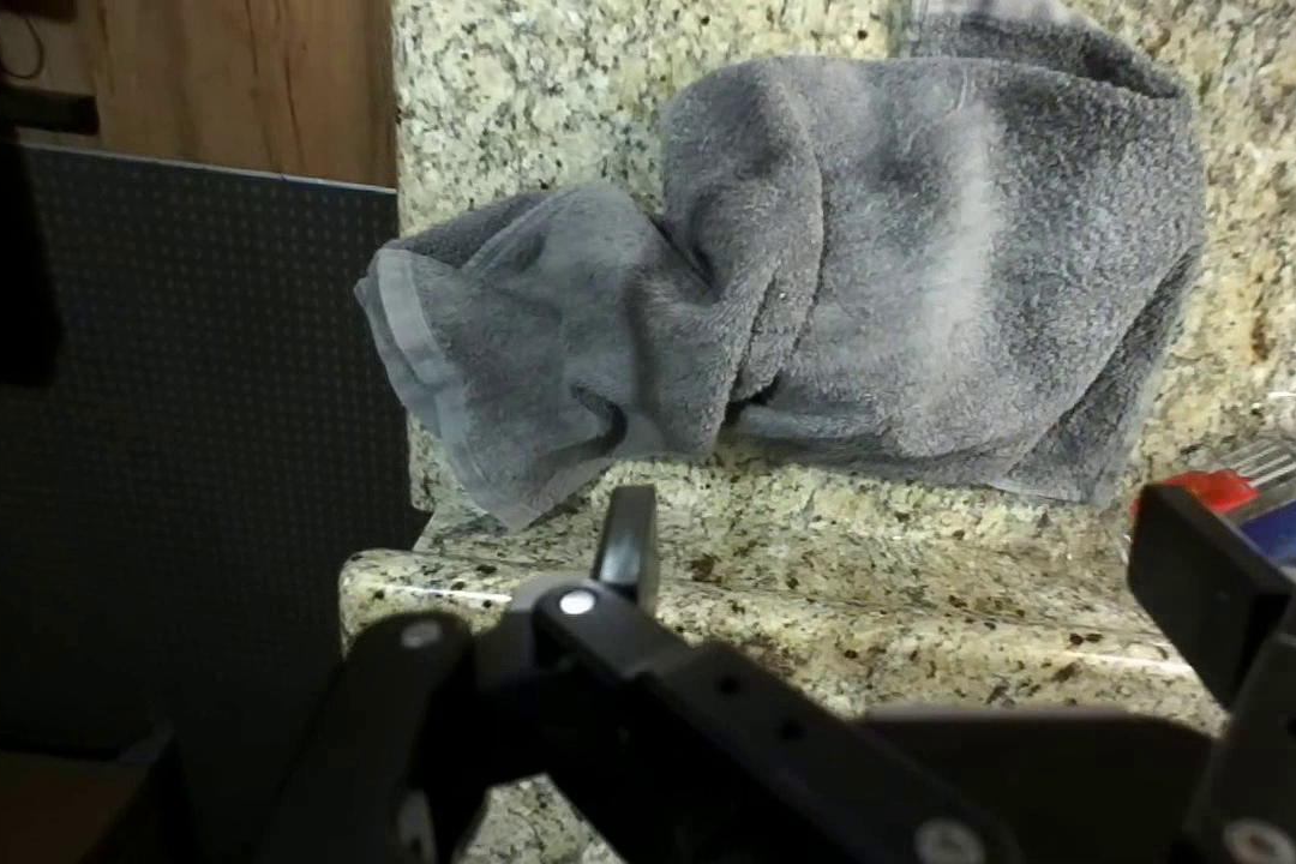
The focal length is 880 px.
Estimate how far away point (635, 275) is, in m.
0.381
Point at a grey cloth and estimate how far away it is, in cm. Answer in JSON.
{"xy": [899, 264], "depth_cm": 39.8}
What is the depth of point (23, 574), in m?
1.645
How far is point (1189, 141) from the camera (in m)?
0.430
